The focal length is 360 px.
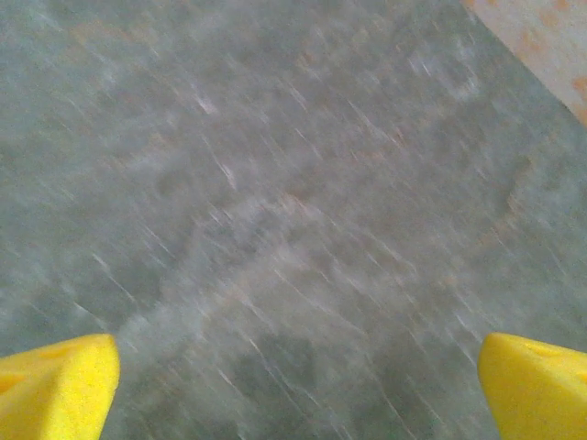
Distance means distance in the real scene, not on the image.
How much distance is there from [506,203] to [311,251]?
9.4 centimetres

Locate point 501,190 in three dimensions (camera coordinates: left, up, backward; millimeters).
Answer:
(-95, 12, -166)

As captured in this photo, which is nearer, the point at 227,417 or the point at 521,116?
the point at 227,417

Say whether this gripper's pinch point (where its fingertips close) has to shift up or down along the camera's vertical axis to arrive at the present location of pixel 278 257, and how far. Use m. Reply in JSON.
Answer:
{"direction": "up", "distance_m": 0.019}

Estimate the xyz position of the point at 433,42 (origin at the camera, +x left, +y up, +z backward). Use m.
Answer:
(-0.077, 0.098, -0.200)

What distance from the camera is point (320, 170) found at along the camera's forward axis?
0.535ft

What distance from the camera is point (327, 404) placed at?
12.7 centimetres

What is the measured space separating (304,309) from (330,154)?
72 millimetres

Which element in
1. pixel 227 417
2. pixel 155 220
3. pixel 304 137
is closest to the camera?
pixel 227 417

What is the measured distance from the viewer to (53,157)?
0.157 metres

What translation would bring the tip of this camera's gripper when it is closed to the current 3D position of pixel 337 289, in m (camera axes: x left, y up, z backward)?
(-0.015, 0.006, -0.050)

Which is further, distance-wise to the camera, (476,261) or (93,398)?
(476,261)

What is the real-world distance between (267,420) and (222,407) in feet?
0.053

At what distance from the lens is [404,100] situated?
0.182 meters

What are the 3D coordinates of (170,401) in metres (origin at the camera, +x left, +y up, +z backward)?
(0.044, -0.064, -0.124)

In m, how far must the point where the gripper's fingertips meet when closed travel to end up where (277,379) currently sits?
0.043

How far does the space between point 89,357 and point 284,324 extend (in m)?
0.070

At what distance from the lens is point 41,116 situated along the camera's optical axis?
0.539 feet

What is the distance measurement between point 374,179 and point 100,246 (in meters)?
0.120

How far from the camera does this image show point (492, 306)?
0.144 meters

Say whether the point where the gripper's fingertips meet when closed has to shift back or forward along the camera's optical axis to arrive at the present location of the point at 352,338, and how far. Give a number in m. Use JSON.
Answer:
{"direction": "forward", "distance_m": 0.043}

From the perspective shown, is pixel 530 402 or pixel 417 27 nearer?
pixel 530 402

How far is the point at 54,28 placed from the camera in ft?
0.607

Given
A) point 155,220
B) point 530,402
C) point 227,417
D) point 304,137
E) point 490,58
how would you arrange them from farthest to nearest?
point 490,58
point 304,137
point 155,220
point 227,417
point 530,402

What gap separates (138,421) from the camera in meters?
0.121

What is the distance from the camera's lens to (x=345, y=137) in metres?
0.171

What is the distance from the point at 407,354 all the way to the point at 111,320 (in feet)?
0.367
